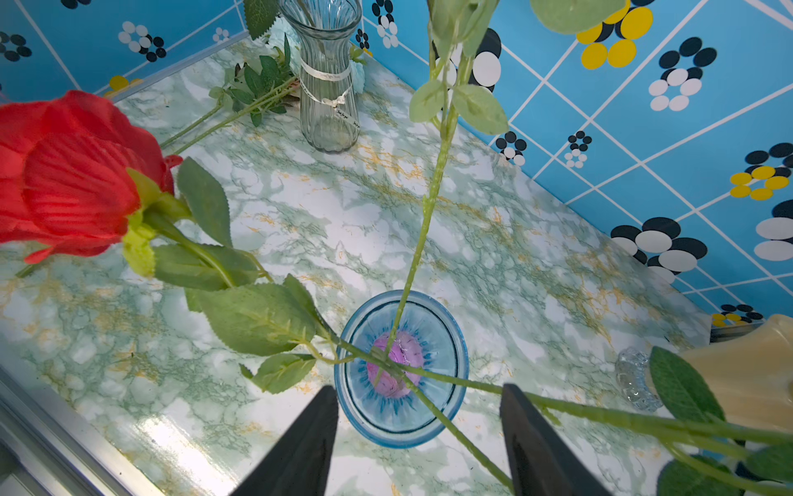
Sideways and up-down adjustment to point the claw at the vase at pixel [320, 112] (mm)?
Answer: 148 to the left; 65 up
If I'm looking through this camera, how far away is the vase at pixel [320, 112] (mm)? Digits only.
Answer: 435
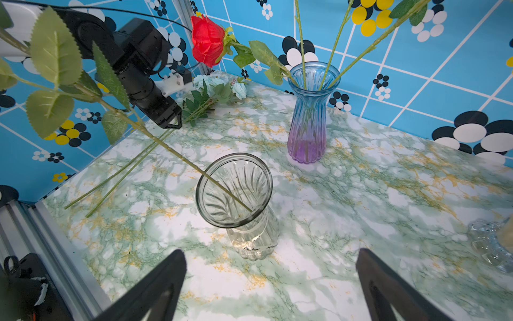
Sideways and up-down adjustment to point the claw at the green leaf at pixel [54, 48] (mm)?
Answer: 164 to the left; 96 up
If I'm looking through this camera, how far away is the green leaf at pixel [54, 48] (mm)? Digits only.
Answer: 137
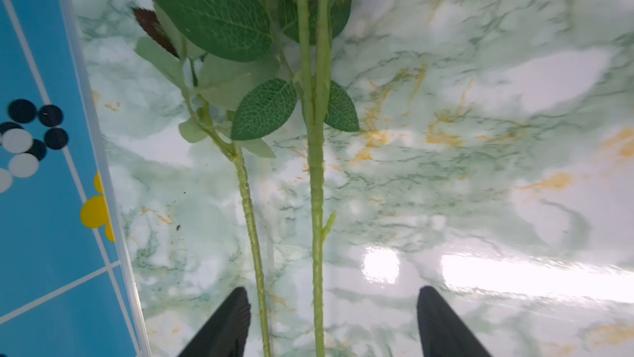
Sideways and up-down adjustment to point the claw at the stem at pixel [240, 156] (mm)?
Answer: 49 to the left; 10 up
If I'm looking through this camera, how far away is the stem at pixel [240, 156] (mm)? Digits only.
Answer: 158
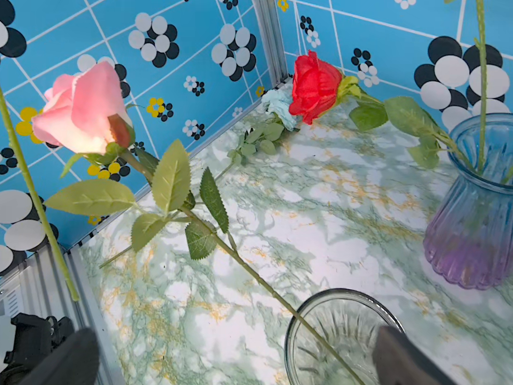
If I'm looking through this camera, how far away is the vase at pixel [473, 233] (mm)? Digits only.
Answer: 366
